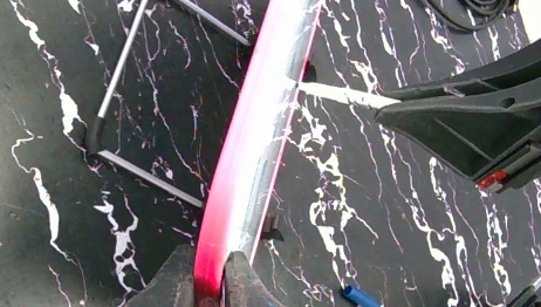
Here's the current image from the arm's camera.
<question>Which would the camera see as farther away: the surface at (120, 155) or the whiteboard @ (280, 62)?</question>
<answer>My answer is the surface at (120, 155).</answer>
